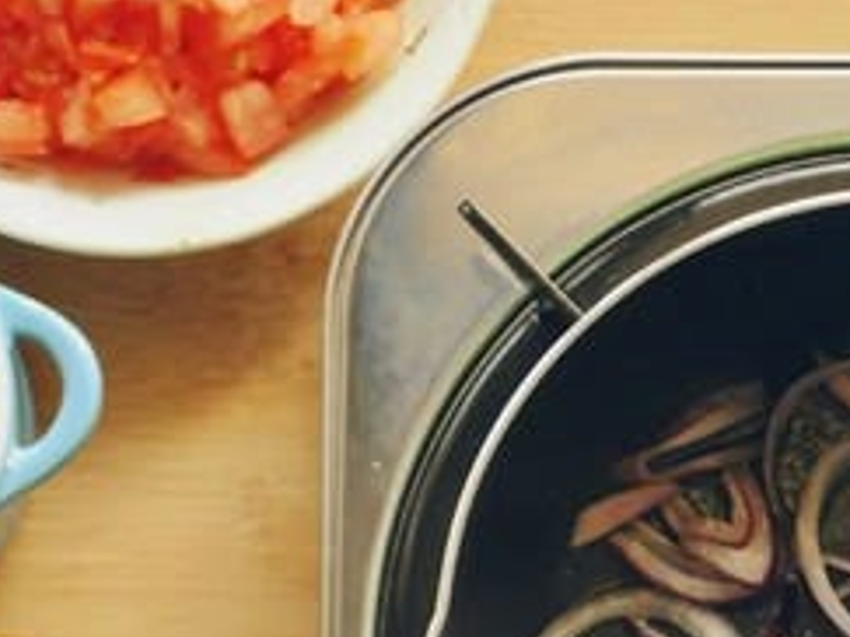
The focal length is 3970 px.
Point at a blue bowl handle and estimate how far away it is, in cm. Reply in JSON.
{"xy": [68, 393], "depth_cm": 82.4}
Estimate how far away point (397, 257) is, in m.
0.863
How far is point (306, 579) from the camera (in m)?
0.881
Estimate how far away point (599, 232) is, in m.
0.859
